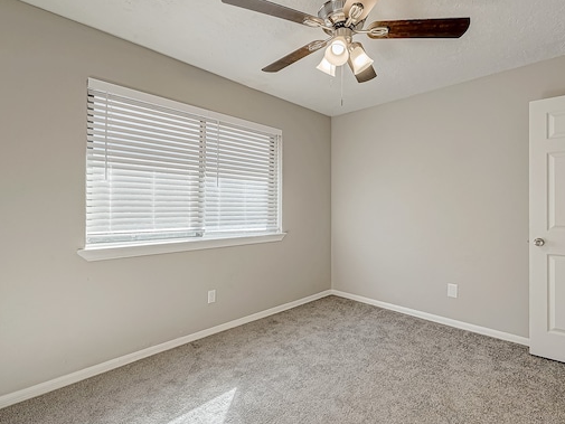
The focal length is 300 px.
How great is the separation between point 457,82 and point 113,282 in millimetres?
3545

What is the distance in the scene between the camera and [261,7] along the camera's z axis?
1465 millimetres

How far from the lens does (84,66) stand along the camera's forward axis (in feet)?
7.23

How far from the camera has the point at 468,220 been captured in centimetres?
286

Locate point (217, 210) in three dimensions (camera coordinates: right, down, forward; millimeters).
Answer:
(-622, -14, 2998)

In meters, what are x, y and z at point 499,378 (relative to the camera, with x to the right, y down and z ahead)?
(1.54, 1.18, 2.04)

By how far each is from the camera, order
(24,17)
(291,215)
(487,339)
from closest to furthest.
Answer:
(24,17) → (487,339) → (291,215)

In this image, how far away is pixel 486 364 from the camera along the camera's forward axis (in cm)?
224

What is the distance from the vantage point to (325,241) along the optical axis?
160 inches

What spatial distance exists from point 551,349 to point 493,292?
22.7 inches

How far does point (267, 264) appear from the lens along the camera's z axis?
3.40 metres

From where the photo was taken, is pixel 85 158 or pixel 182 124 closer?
pixel 85 158

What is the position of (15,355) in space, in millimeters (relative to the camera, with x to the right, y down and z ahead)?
(-1640, 882, 1990)

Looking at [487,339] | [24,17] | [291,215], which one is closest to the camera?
[24,17]

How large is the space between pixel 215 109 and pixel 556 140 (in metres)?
2.92

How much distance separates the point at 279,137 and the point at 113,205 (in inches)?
73.8

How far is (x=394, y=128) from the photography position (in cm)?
341

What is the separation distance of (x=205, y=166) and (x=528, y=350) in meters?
3.25

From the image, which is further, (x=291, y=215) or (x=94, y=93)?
(x=291, y=215)

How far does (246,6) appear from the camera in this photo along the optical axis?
147 centimetres

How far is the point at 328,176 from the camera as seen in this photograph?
160 inches

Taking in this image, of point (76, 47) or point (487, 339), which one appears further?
point (487, 339)

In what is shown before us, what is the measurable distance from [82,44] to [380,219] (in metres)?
3.20
